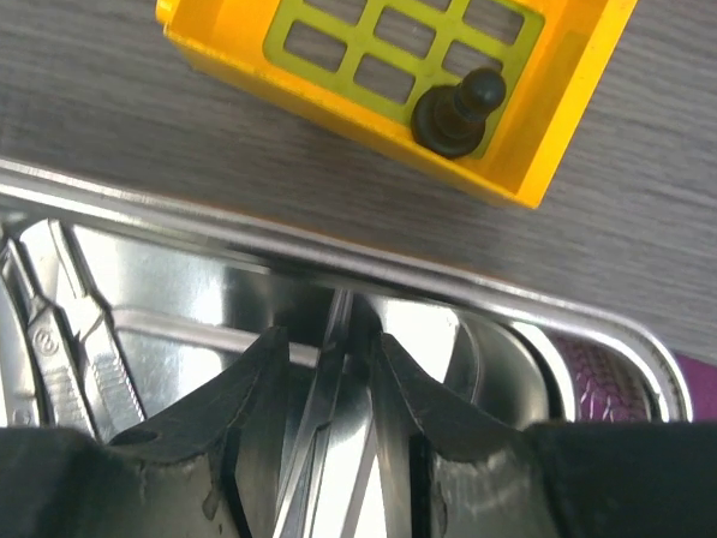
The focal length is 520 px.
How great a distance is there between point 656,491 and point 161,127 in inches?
5.87

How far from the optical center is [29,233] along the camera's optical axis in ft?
0.462

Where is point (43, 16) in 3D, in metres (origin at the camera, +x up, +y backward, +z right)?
(0.071, -0.142, -0.088)

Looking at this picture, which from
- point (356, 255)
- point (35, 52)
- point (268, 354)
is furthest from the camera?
point (35, 52)

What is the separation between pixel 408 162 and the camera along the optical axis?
0.480ft

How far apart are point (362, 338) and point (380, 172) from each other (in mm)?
50

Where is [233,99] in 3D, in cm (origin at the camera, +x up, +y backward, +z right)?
(4.9, -15.0, -3.6)

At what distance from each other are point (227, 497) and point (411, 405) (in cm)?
3.7

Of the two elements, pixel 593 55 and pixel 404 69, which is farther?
pixel 404 69

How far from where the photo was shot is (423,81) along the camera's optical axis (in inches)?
5.99

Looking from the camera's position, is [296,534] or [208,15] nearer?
[208,15]

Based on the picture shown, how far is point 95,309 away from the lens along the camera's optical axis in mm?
145

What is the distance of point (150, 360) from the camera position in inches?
5.88

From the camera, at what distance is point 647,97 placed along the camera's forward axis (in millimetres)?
160

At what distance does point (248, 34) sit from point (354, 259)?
0.295 ft

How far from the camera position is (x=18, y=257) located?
0.141 meters

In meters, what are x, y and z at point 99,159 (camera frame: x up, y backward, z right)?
(0.032, -0.148, -0.075)

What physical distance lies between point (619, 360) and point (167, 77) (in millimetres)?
135

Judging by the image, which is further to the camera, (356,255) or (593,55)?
(593,55)

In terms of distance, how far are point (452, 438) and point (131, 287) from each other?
109 millimetres

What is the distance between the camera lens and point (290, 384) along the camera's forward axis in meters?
0.143

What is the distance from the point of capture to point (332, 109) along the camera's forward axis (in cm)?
12.1

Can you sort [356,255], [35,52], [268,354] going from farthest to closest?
1. [35,52]
2. [268,354]
3. [356,255]
